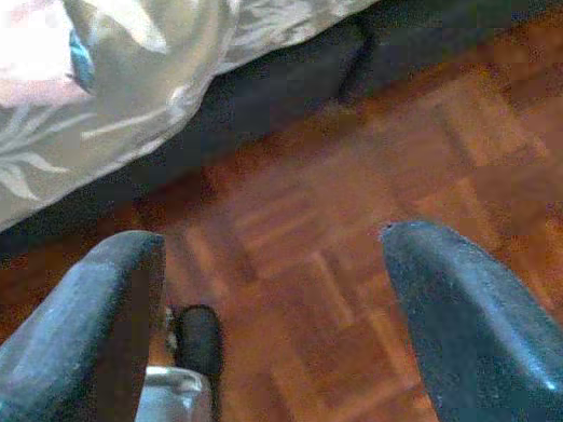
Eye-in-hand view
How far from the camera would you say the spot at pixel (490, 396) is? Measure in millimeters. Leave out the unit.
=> 62
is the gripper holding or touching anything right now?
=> No, the jaws are open with nothing between them.
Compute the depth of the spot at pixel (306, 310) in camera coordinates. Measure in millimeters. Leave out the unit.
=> 733
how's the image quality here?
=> soft, a bit blurry and grainy
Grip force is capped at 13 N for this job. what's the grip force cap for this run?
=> 13 N
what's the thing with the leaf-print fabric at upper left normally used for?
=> probably sleeping or resting on
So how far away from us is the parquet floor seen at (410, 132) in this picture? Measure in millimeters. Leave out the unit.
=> 773
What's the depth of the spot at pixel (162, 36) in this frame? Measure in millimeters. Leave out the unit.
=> 332
